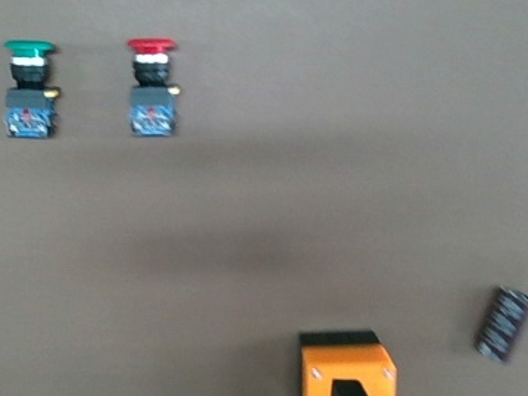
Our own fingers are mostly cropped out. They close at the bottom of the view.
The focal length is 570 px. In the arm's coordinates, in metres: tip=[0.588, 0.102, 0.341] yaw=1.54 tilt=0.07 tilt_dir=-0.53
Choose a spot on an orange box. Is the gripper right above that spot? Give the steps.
Orange box: at (336, 354)
Going straight down, the gripper lands at: (204, 184)
Offset right in the picture ~ 0.114 m
Offset up in the picture ~ -0.146 m
Picture right, in the arm's axes = (cos(yaw), sin(yaw)) = (cos(1.54), sin(1.54)) = (0.031, 1.000)
Picture up, in the arm's axes = (-sin(yaw), cos(yaw)) = (-1.000, 0.031)
Move = offset right * picture right + offset up * picture up = 0.114 * (0.031, 1.000) + (-0.146) * (-1.000, 0.031) = (0.150, 0.109) m
Goal = tip + move = (0.588, 0.102) + (0.150, 0.109) = (0.738, 0.211) m
Length of the move = sqrt(0.150**2 + 0.109**2) = 0.185 m
Lined up (within 0.02 m)? 0.185 >= 0.02, so no
